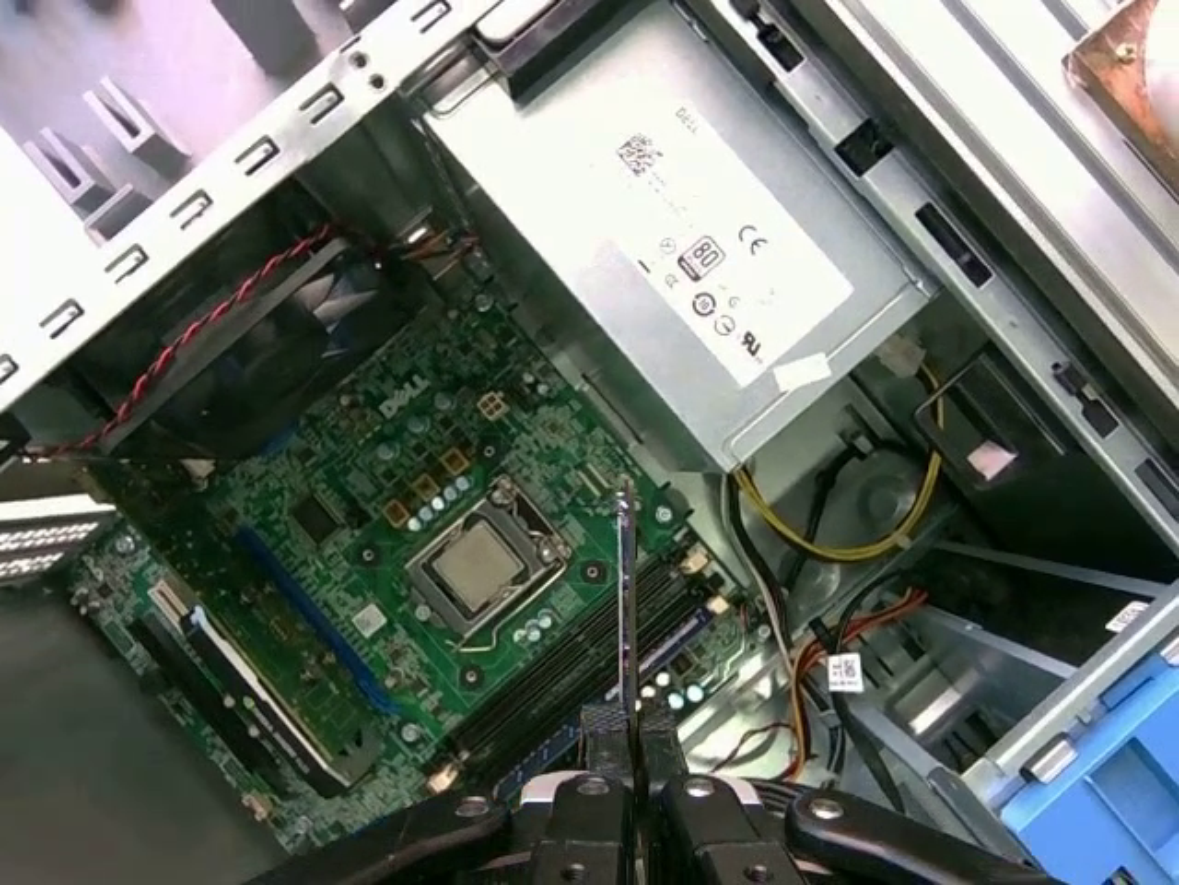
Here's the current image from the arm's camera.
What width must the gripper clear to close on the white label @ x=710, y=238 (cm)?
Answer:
4.3
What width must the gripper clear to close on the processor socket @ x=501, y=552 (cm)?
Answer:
6.6
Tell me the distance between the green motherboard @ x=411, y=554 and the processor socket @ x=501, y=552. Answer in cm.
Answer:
4.3
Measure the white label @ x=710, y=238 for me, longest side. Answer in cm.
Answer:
7.6
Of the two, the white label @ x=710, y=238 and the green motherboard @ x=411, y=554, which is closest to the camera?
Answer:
white label
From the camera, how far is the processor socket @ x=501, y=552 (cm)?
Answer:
33.8
